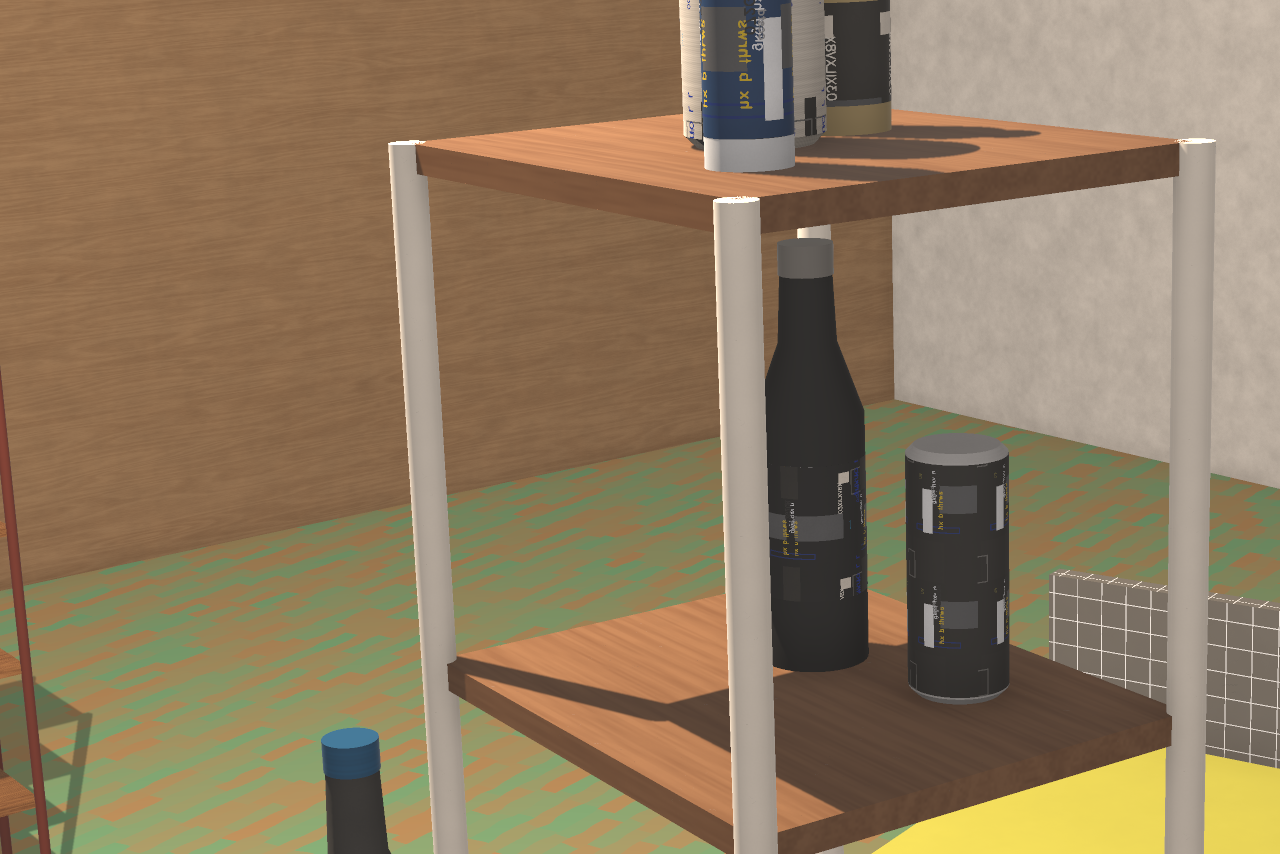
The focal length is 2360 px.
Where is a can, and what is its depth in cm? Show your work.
Pixel: (957, 567)
Edge pixels: (956, 433), (958, 703)
Span in the image = sqrt((958 - 956)**2 + (703 - 433)**2) = 270 px
Physical span ~ 13.9 cm
Depth = focal length * physical span / span in the image = 2360 * 13.9 / 270 = 121.5 cm
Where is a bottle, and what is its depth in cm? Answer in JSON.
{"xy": [814, 475], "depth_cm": 125.7}
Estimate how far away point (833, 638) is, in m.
1.280
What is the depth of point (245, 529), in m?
5.051
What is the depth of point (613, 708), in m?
1.240
